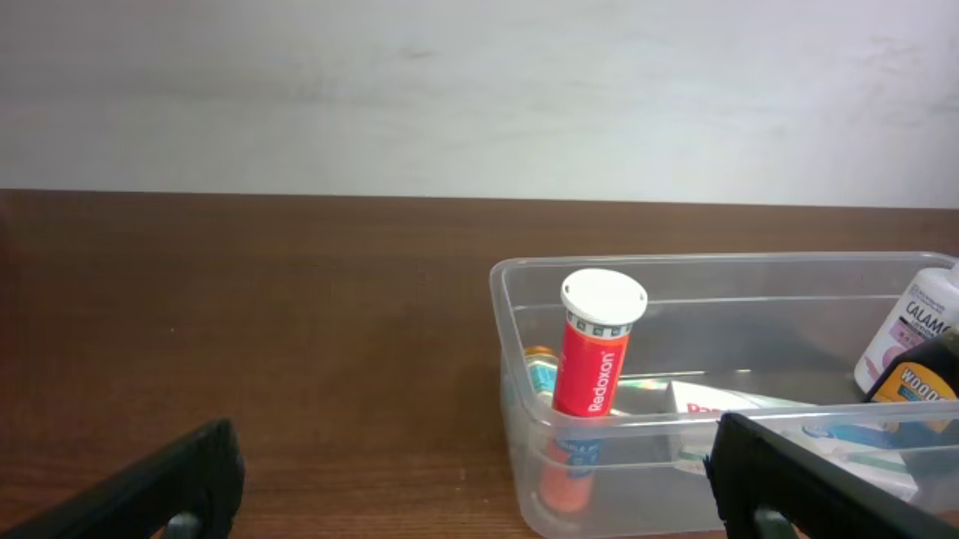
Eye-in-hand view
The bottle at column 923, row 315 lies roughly 34.5cm from the fingertips.
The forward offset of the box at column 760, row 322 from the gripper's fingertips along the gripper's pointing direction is 21.8cm.
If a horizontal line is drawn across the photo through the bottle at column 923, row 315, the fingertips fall below it.
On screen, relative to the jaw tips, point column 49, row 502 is lower.
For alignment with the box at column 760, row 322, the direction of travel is right.
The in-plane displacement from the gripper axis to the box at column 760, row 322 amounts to 19.5cm right and 11.0cm down.
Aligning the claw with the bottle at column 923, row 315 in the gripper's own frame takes 27.6cm right and 8.5cm down.
